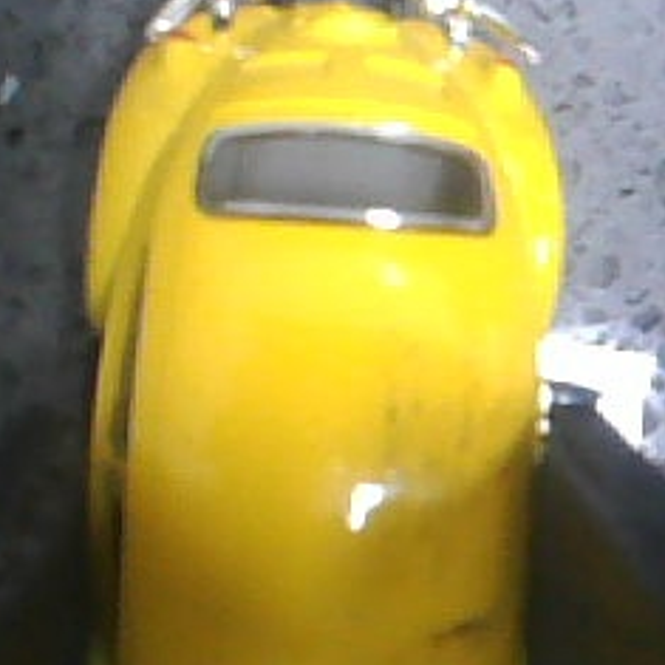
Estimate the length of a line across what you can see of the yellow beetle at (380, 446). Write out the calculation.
Physical size ≈ 3.5 cm
Opposite edges: (93, 440), (540, 450)
Apparent size = √((540 - 93)² + (450 - 440)²) = 447 px
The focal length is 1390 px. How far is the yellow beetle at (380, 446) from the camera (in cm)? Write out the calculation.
Depth = focal length · physical size / apparent size = 1390 · 3.5 / 447 = 10.9 cm
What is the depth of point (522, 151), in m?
0.13
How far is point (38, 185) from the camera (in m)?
0.15
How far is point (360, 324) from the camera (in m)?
0.11
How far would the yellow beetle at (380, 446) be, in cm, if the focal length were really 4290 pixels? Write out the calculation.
Depth = focal length · physical size / apparent size = 4290 · 3.5 / 447 = 33.6 cm
